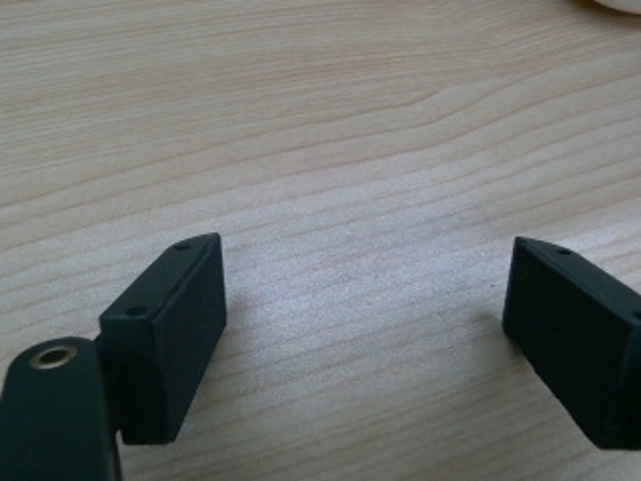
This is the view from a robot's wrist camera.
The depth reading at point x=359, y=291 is 111 mm.
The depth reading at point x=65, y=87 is 145 mm.
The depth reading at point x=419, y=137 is 135 mm.
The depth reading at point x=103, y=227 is 119 mm.
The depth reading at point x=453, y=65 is 151 mm.
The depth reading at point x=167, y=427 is 66 mm.
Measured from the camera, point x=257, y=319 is 107 mm away.
